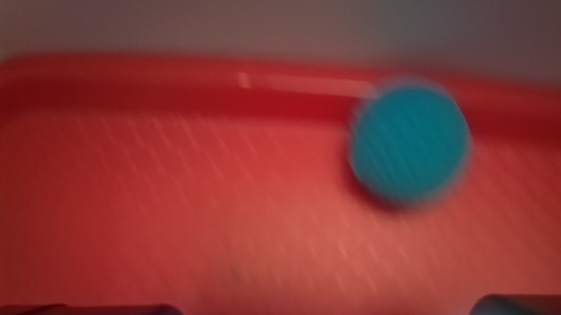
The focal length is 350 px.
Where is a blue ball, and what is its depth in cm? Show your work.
Position in the image: (409, 142)
Edges: (349, 142), (470, 142)
Apparent span = 470 − 349 = 121 px
Actual span ≈ 4.6 cm
Distance from the camera = focal length × actual span / apparent span = 350 × 4.6 / 121 = 13.3 cm
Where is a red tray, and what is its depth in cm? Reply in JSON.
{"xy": [211, 210], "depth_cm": 13.9}
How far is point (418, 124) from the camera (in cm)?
13.1
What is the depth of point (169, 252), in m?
0.14
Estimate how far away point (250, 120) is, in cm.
14.7
